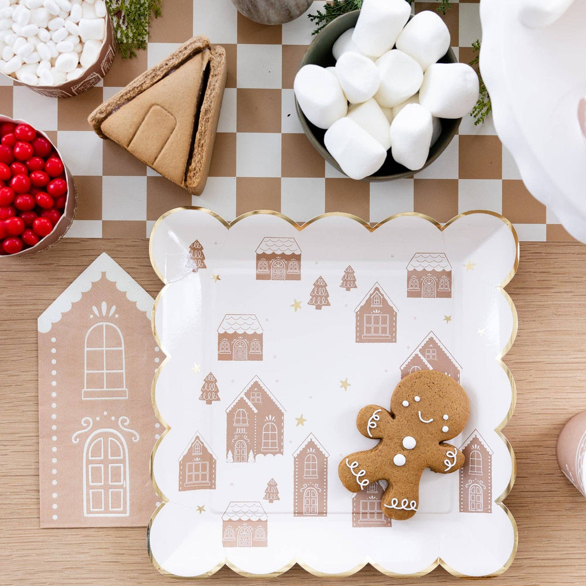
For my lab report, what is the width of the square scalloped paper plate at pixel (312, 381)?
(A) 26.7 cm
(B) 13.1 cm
A
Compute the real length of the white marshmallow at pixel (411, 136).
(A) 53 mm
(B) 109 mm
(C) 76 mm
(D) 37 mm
D
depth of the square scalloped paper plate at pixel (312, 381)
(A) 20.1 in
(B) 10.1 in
A
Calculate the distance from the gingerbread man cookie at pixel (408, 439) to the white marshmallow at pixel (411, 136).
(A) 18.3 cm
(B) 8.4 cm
A
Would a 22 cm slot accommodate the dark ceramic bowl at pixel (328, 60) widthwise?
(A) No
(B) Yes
B
